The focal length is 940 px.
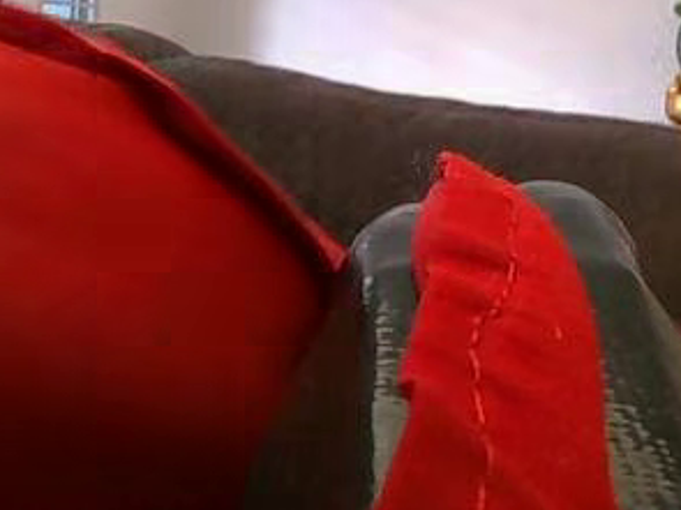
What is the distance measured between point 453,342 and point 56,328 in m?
0.033

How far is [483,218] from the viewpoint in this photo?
72mm

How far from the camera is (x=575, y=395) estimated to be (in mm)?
59

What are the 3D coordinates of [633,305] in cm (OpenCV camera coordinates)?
(2.1, 0.3, 6.5)

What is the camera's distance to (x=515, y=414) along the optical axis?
5.8cm

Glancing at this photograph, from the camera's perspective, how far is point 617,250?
71 millimetres

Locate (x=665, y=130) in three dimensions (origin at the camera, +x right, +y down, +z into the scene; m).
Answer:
(0.207, -0.079, 0.579)

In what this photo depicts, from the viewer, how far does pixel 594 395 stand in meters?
0.059

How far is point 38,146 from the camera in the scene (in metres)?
0.090

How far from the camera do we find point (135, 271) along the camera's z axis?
0.272ft

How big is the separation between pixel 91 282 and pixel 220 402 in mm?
15

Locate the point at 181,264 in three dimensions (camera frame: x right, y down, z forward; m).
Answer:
(-0.014, 0.001, 0.085)

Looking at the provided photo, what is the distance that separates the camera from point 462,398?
58 mm

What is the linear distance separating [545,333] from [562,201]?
0.060ft

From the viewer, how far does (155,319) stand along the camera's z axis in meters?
0.080
